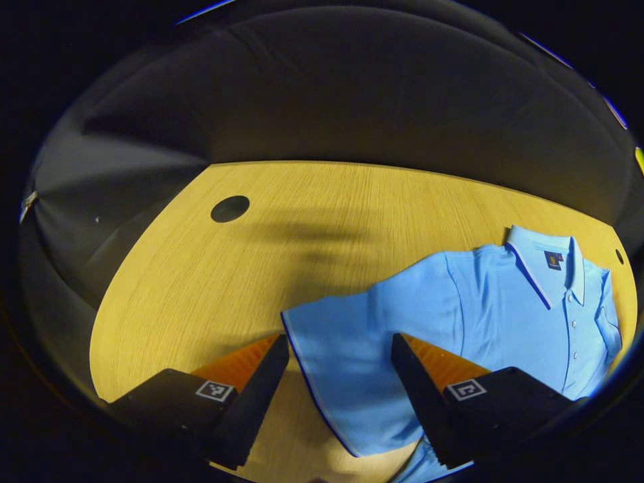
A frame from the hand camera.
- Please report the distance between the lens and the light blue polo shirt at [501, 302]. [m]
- about 0.130 meters
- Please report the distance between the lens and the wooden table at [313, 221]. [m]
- about 0.215 meters
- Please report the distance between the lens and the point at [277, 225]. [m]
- about 0.216 meters
